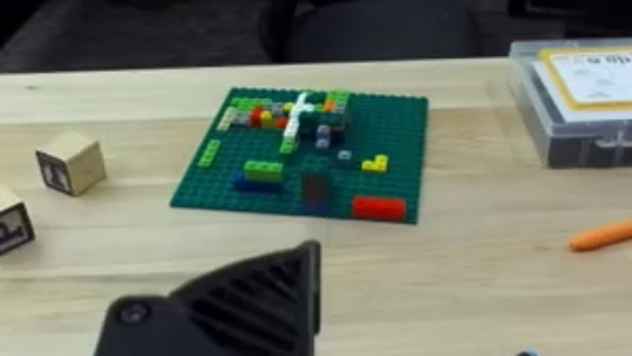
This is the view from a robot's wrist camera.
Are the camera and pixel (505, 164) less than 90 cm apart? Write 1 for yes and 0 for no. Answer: 1
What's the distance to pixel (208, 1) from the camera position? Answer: Approx. 273.7 cm.
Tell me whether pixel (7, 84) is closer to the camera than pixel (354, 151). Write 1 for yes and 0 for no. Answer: 0
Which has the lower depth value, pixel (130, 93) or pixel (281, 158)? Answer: Pixel (281, 158).
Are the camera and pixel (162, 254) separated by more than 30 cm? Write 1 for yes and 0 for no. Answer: 1
